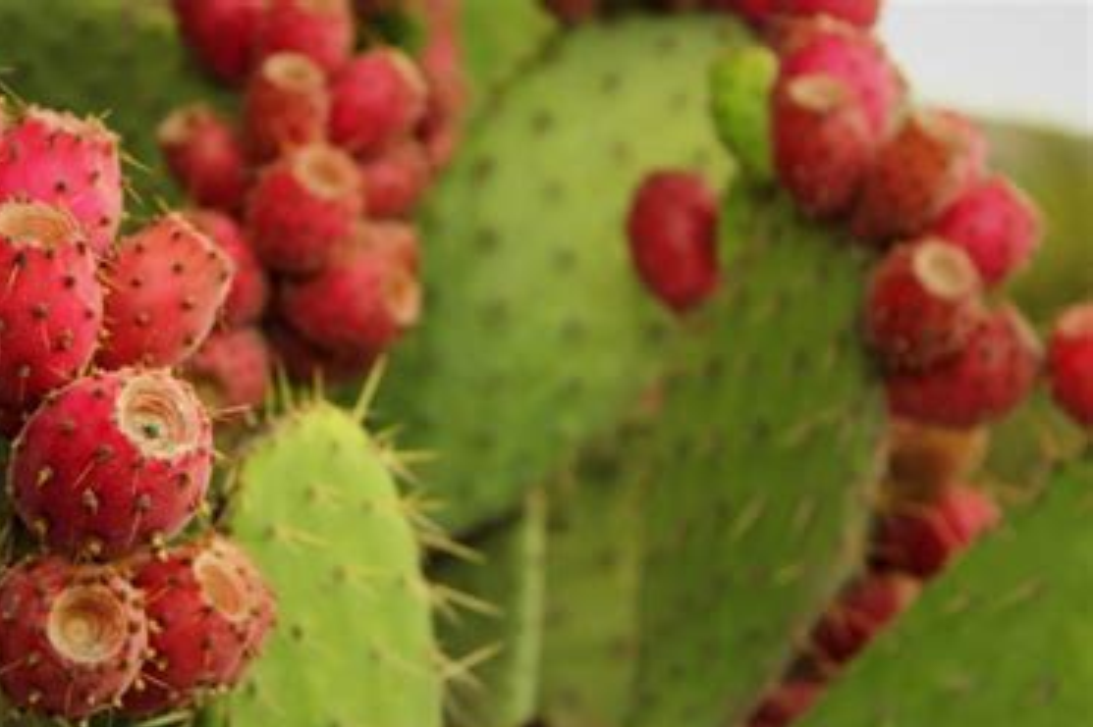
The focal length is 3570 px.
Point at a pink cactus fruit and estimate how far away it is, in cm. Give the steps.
Location: (25, 307)
Edges: (10, 431), (33, 204)
Size in pixels = √((33 − 10)² + (431 − 204)²) = 228 px
True size ≈ 6.6 cm
Depth = focal length × true size / size in pixels = 3570 × 6.6 / 228 = 103.3 cm
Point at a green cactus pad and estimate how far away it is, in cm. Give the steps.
Location: (546, 260)
Edges: (446, 519), (646, 19)
Size in pixels = √((646 − 446)² + (519 − 19)²) = 539 px
True size ≈ 24.9 cm
Depth = focal length × true size / size in pixels = 3570 × 24.9 / 539 = 164.9 cm
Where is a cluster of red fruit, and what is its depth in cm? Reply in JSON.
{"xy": [42, 375], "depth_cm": 103.0}
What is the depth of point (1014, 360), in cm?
148.6
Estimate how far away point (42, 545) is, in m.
1.043
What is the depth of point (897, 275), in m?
1.439
